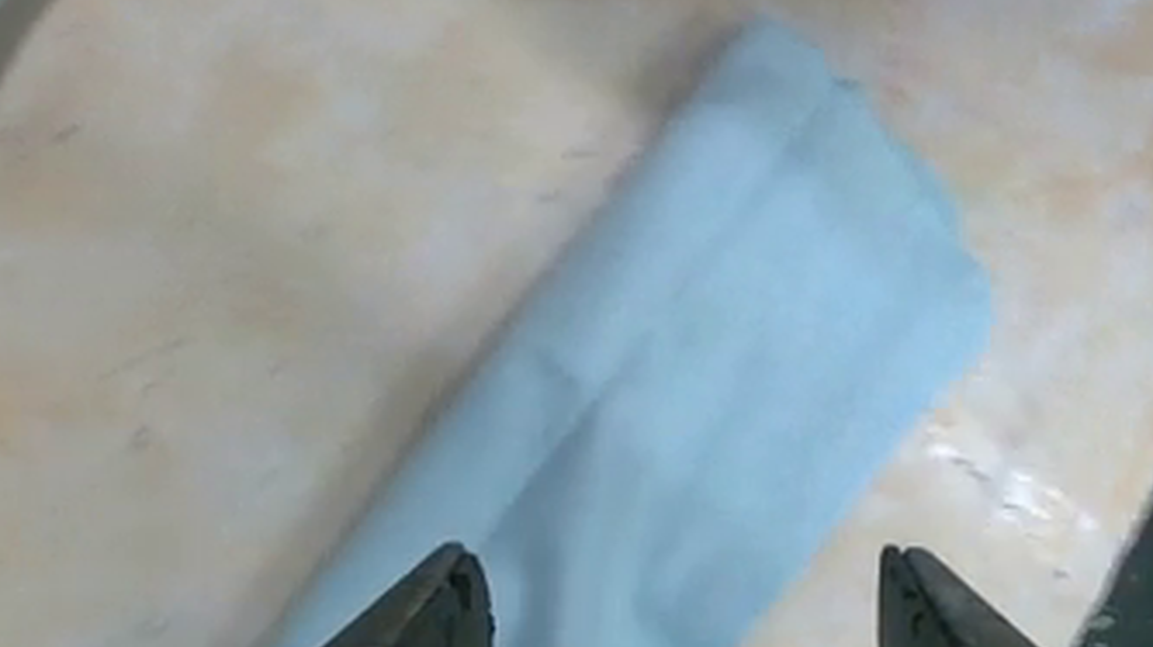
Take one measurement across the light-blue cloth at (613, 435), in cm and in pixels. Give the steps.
True size ~ 6.2 cm
Edges: (496, 346), (793, 573)
Size in pixels = sqrt((793 - 496)**2 + (573 - 346)**2) = 374 px
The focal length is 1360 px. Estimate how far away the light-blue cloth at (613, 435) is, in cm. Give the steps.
Distance from the camera = focal length * true size / size in pixels = 1360 * 6.2 / 374 = 22.5 cm
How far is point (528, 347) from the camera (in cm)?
22.1
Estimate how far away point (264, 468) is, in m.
0.209
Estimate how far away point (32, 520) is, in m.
0.200
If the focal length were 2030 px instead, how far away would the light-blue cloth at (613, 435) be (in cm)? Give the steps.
Distance from the camera = focal length * true size / size in pixels = 2030 * 6.2 / 374 = 33.7 cm
